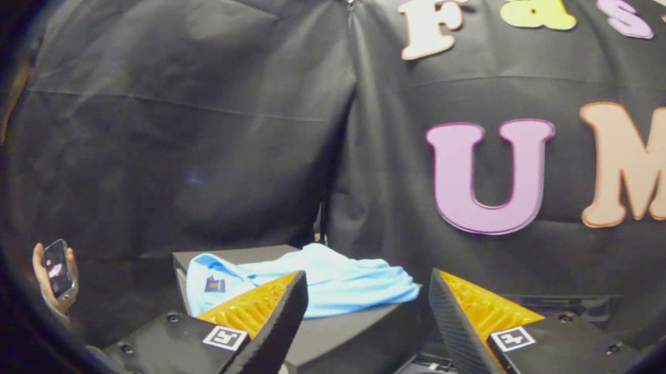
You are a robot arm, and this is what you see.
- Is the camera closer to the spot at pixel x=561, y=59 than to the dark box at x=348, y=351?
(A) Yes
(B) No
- (B)
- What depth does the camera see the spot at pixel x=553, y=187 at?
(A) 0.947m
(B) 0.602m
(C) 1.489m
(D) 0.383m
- (D)
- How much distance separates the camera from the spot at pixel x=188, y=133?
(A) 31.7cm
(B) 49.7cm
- (B)
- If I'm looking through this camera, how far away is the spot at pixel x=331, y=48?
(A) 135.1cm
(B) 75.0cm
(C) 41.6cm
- (B)
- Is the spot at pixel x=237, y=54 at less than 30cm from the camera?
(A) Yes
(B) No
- (B)
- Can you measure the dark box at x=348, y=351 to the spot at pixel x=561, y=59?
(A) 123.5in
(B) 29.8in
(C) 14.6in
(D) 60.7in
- (B)
